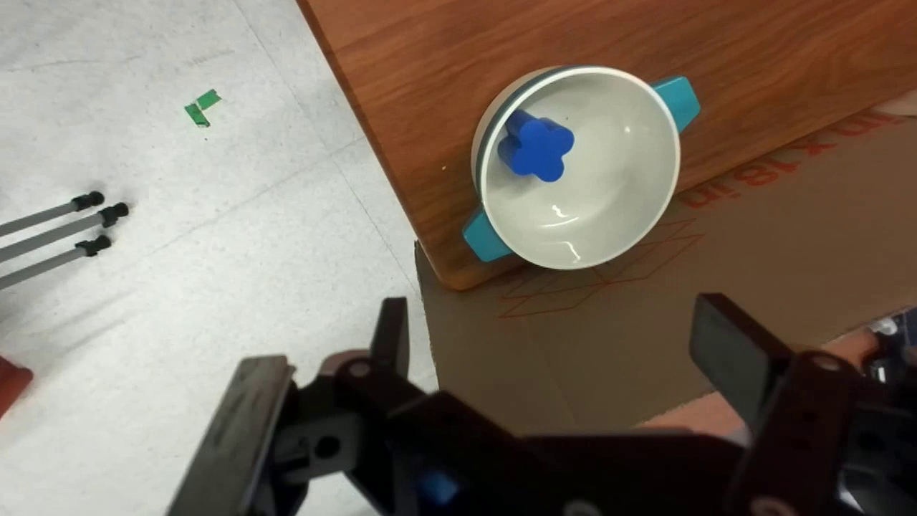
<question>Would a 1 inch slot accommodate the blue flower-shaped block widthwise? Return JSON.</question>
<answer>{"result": false}</answer>
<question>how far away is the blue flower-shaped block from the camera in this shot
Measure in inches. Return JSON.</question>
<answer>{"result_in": 13.4}</answer>
